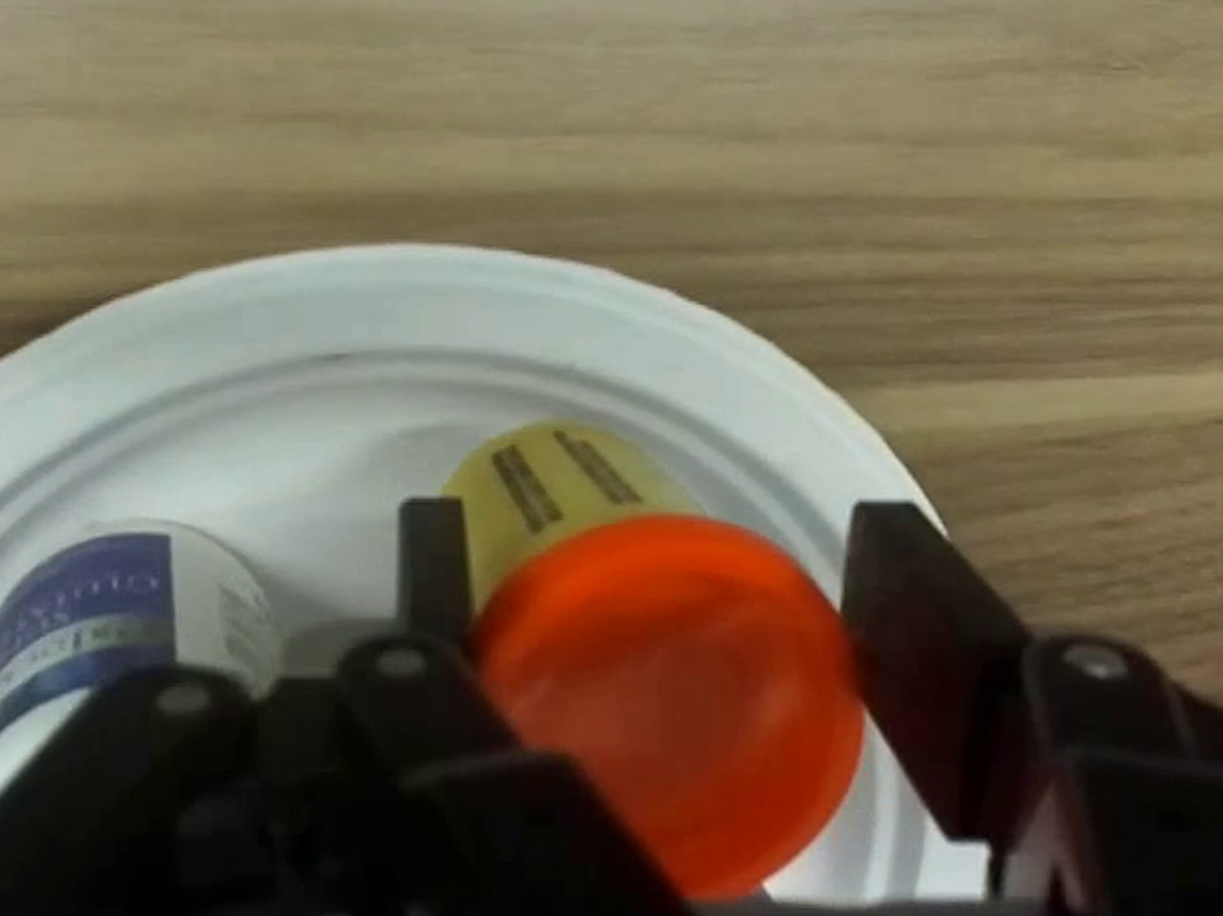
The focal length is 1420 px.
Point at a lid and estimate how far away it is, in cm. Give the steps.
Location: (682, 715)
Edge pixels: (555, 547), (830, 816)
Size in the image = sqrt((830 - 555)**2 + (816 - 547)**2) = 385 px
Physical size ~ 4.6 cm
Distance from the camera = focal length * physical size / size in the image = 1420 * 4.6 / 385 = 17.0 cm
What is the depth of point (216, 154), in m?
0.220
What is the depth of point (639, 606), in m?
0.160
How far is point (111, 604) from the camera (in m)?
0.199
